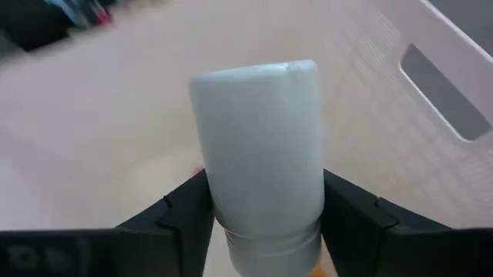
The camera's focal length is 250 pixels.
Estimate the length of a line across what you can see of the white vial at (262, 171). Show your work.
True size ≈ 3.9 cm
Edges: (207, 177), (322, 166)
Size in pixels = sqrt((322 - 207)^2 + (177 - 166)^2) = 116 px
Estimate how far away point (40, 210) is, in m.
0.220
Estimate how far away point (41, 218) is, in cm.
21.7
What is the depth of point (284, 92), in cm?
7.1
